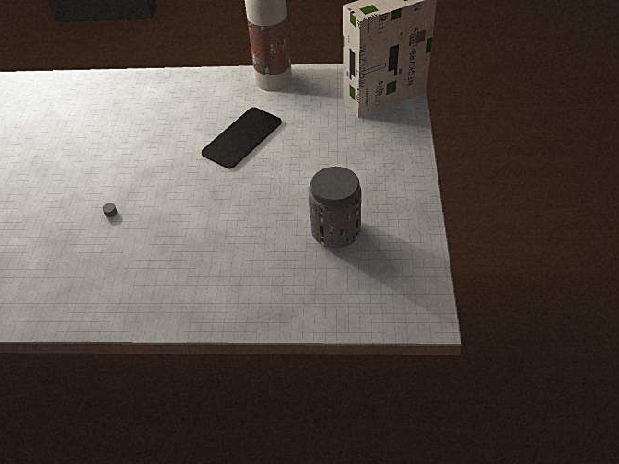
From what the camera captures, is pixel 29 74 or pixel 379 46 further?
pixel 29 74

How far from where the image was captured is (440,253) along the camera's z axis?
3.388 feet

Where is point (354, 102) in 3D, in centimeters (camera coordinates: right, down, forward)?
(8.5, -24.6, 124.3)

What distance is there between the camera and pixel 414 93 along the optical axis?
1.28m

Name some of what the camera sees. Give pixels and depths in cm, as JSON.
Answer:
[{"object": "box", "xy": [385, 52], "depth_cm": 116.8}, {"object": "phone", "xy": [241, 137], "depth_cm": 122.0}, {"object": "jar", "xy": [335, 206], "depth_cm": 97.4}]

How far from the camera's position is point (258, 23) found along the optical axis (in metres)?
1.20

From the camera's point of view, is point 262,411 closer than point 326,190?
No

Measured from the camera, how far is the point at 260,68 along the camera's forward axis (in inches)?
50.51

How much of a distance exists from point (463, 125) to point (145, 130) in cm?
136.8

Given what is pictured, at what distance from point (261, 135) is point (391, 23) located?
0.31 m

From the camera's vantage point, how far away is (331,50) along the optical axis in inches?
103.89

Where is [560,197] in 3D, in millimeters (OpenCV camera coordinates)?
(789, -109, 2068)

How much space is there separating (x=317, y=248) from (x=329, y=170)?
13.1cm

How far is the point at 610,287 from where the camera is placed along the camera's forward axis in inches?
72.47

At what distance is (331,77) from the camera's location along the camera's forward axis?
1339 mm

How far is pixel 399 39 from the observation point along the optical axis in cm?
116.2

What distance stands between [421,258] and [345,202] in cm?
16.0

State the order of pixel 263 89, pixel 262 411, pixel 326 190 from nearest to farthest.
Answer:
pixel 326 190 → pixel 263 89 → pixel 262 411
